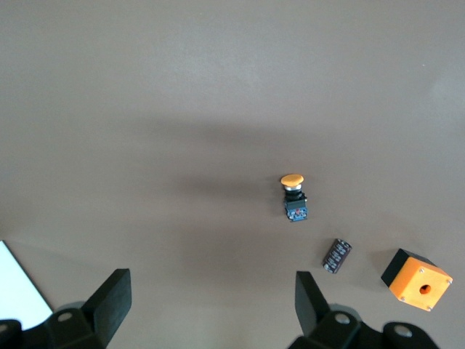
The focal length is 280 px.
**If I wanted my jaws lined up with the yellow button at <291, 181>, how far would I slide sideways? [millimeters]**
Should be 113 millimeters to the right.

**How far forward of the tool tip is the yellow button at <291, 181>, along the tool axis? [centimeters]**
Looks like 32.3 centimeters.

